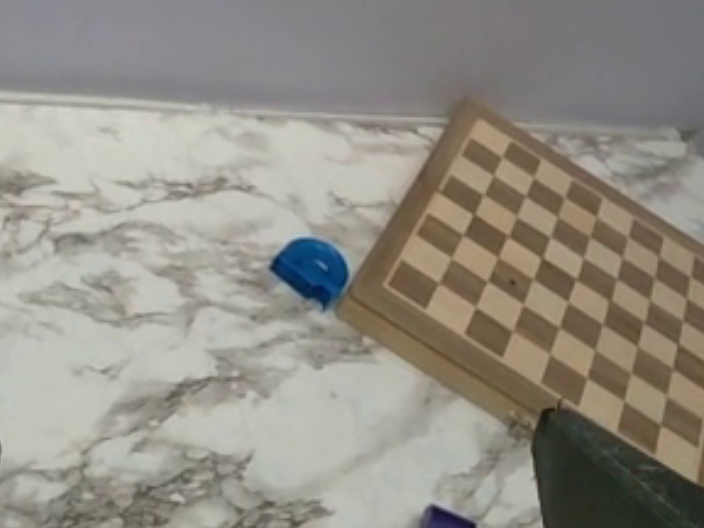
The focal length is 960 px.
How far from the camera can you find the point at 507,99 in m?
0.872

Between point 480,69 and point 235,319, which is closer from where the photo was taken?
point 235,319

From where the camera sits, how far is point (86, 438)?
514 mm

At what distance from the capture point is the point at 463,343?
648mm

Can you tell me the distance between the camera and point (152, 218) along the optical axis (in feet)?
2.087

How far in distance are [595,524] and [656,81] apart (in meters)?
0.879

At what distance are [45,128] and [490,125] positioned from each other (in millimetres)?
372

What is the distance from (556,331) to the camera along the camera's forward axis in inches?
27.31

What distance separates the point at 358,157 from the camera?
768 millimetres

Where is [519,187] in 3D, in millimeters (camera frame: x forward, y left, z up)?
(789, -135, 62)

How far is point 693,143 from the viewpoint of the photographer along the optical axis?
1.005 meters

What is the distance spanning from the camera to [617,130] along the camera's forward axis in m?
0.959

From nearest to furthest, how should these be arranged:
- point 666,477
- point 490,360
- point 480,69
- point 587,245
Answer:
point 666,477
point 490,360
point 587,245
point 480,69

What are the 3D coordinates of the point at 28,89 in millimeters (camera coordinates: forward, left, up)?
(664, 227, 122)

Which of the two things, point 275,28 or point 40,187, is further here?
point 275,28

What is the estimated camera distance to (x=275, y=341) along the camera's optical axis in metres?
0.614

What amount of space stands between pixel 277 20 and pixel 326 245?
0.594 ft

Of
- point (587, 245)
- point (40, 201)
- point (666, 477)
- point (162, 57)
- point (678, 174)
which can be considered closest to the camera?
point (666, 477)

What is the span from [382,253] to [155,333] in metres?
0.176

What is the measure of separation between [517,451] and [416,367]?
8.6 cm

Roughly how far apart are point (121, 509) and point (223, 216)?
0.777 feet

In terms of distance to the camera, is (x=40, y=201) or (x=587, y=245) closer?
(x=40, y=201)

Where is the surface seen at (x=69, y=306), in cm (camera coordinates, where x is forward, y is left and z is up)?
(56.5, 16.9, -2.6)
